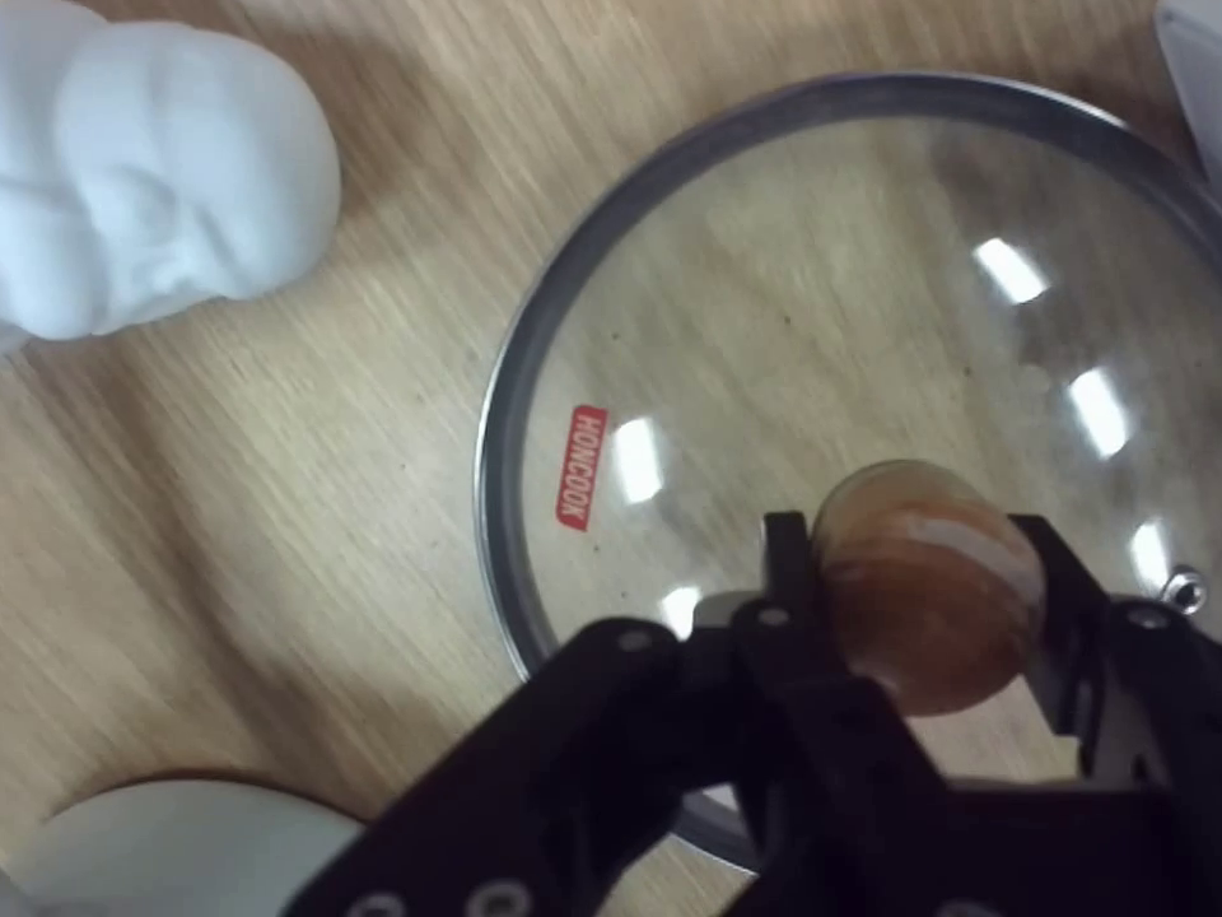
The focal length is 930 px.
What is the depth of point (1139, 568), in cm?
23.5
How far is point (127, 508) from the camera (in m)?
0.259
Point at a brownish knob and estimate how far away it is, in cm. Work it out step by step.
Position in the image: (927, 562)
Edge pixels: (825, 501), (1020, 672)
Span in the image = √((1020 − 825)² + (672 − 501)²) = 259 px
Actual span ≈ 4.2 cm
Depth = focal length × actual span / span in the image = 930 × 4.2 / 259 = 15.1 cm
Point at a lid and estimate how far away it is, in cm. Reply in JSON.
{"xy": [910, 271], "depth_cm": 21.6}
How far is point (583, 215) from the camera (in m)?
0.207
